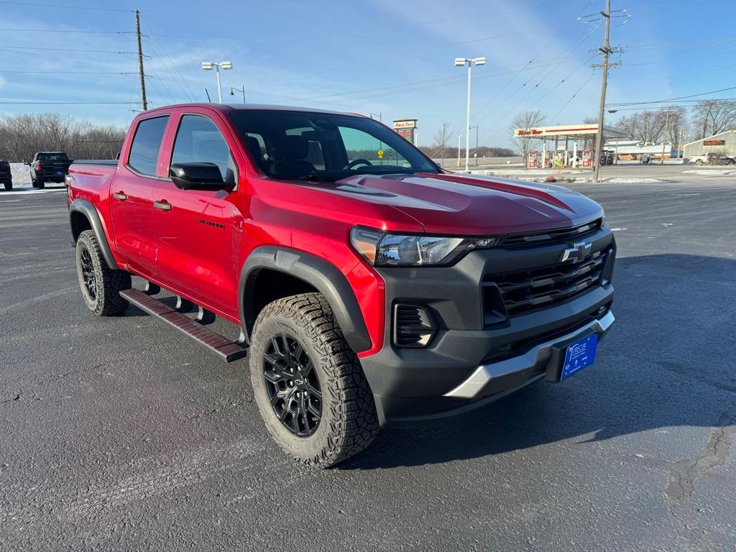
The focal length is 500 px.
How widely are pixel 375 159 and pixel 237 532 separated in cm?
260

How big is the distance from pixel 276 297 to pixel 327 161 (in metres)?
1.08

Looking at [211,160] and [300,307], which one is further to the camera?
[211,160]

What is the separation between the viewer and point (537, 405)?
322cm

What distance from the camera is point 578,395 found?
3334 mm

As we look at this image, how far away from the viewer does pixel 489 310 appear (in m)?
2.18

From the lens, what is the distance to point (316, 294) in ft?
8.18

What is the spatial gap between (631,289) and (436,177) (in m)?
3.76

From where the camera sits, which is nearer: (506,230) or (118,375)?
(506,230)

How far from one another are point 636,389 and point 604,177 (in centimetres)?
3589

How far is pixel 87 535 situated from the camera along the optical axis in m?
2.11

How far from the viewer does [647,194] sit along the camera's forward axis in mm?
19953

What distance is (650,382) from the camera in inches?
138

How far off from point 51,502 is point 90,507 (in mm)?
194

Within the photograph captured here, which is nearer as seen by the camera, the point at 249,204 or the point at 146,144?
the point at 249,204

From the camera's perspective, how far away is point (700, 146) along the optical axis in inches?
3147

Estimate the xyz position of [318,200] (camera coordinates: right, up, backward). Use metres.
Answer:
(-0.24, 0.36, -2.41)

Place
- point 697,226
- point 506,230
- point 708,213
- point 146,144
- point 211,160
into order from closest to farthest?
point 506,230 < point 211,160 < point 146,144 < point 697,226 < point 708,213

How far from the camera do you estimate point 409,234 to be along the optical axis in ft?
6.87

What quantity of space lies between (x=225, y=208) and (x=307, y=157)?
27.0 inches

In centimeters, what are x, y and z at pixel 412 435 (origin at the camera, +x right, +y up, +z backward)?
(26, -92, -291)

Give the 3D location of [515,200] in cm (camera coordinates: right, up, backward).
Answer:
(73, 37, -249)

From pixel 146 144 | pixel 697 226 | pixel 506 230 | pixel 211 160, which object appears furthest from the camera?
pixel 697 226
